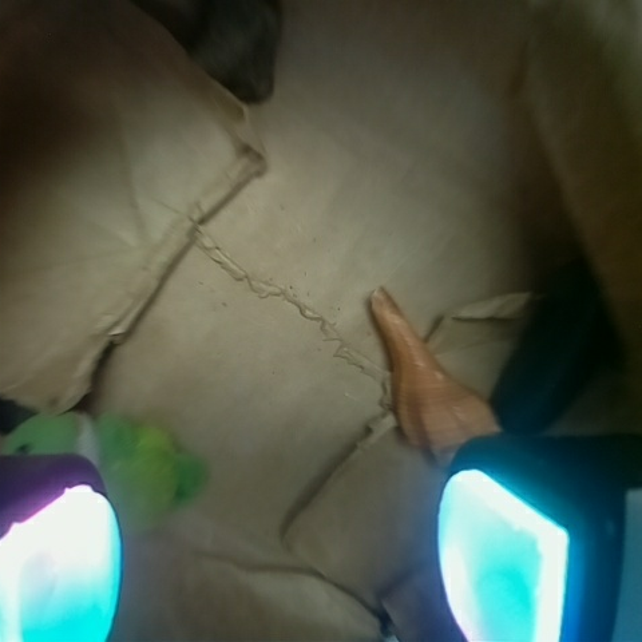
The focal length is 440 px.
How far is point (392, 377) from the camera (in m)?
0.174
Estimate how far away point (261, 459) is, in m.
0.185
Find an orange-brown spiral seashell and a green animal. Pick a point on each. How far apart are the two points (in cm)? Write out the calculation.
Orange-brown spiral seashell: at (420, 381), depth ≈ 16.3 cm
Green animal: at (139, 459), depth ≈ 15.3 cm
Offset across the image ≈ 10.5 cm
Depth offset = 16.3 - 15.3 = 1.0 cm
Distance = sqrt(offset across the image^2 + depth offset^2) = sqrt(10.5^2 + 1.0^2) = 10.5 cm
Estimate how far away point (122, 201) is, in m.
0.169
